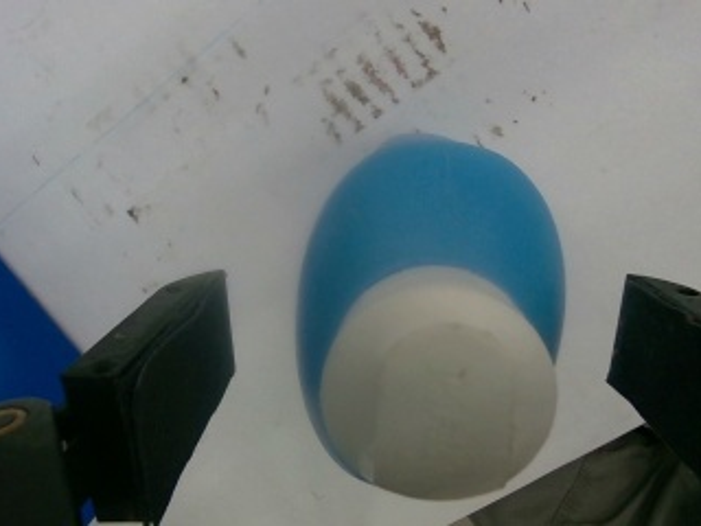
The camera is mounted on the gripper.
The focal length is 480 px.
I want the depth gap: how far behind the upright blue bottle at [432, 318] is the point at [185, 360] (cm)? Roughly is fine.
3
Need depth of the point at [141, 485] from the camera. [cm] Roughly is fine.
7
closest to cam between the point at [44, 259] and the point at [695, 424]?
point at [695, 424]
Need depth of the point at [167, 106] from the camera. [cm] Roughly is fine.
25
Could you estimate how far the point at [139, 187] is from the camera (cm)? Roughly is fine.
26
